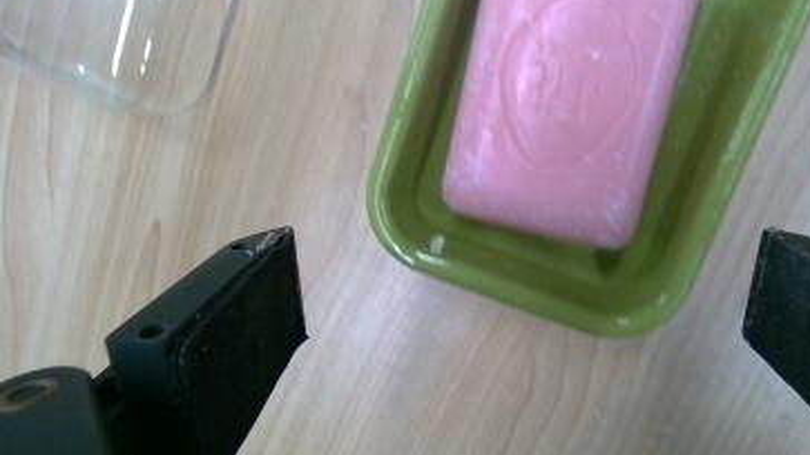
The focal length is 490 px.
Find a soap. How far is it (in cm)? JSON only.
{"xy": [574, 97], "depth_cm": 11.7}
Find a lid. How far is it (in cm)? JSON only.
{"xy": [110, 41], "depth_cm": 18.0}
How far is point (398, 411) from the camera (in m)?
0.184
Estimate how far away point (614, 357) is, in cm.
16.9
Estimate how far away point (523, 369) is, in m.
0.174
